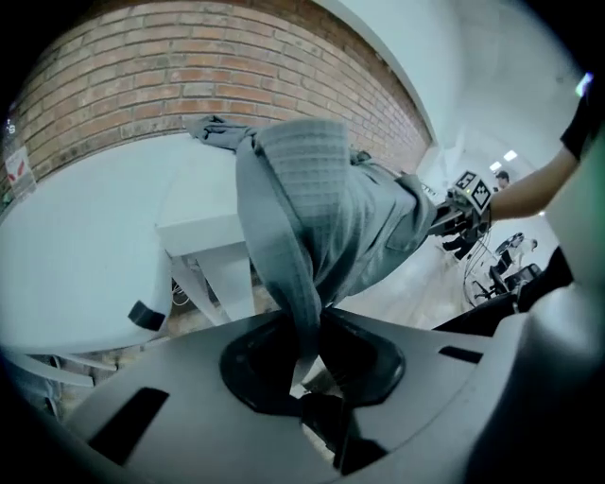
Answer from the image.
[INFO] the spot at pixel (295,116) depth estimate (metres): 0.567
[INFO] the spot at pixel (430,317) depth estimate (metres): 0.964
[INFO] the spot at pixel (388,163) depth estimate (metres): 1.315
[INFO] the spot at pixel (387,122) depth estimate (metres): 0.890
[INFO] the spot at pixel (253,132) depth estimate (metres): 0.147
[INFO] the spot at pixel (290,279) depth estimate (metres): 0.081
